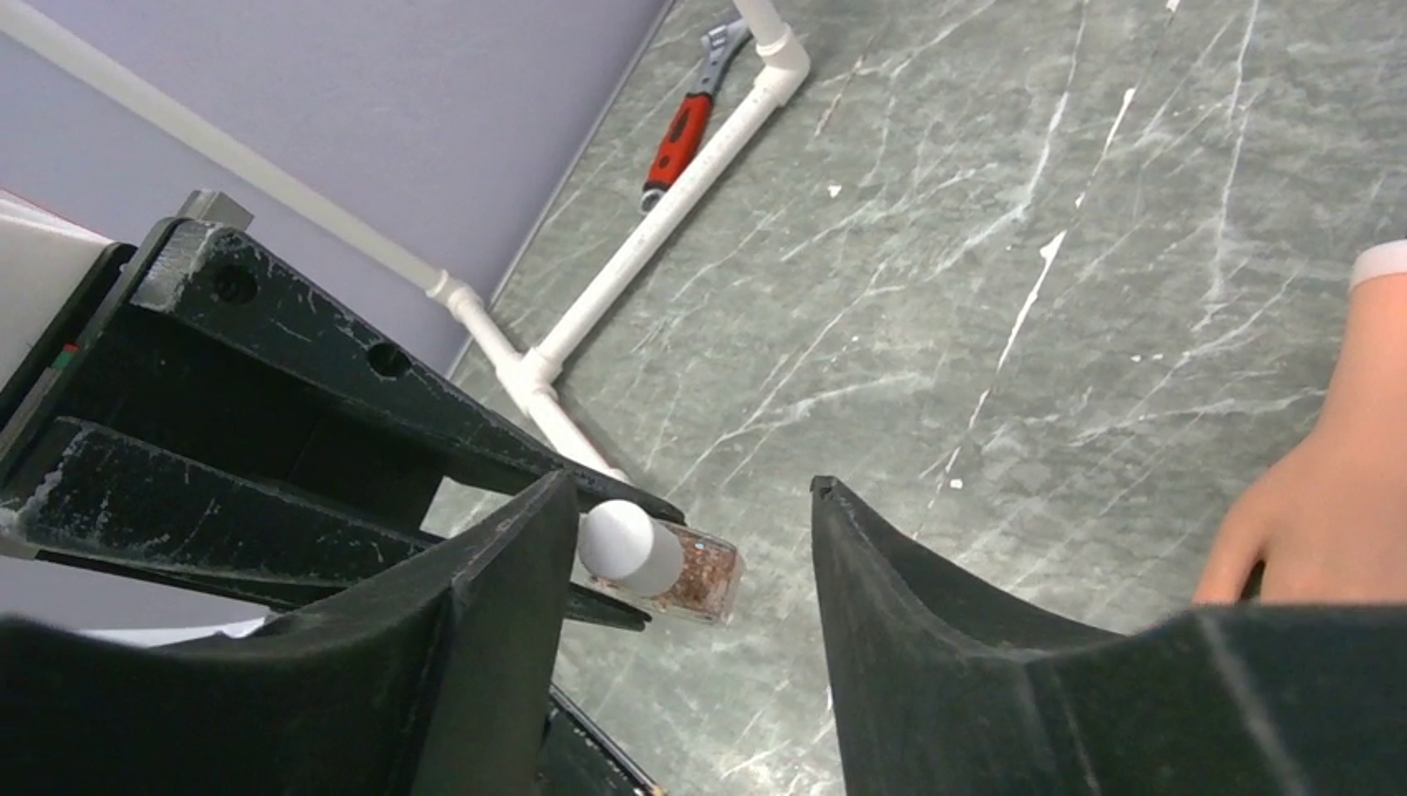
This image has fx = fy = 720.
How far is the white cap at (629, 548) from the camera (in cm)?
14.4
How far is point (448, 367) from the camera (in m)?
0.797
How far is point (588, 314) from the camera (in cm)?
63.4
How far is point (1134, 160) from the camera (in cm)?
44.9
